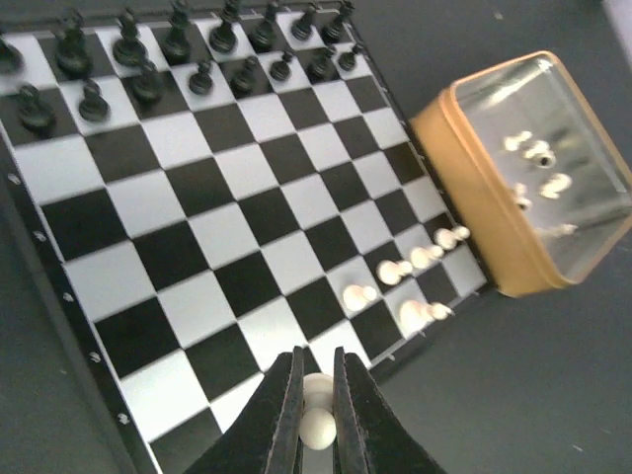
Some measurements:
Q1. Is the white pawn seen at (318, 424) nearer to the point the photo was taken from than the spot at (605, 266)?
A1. Yes.

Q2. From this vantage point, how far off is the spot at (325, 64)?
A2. The camera sees the spot at (325, 64) at a depth of 0.289 m.

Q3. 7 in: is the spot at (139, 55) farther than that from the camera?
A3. Yes.

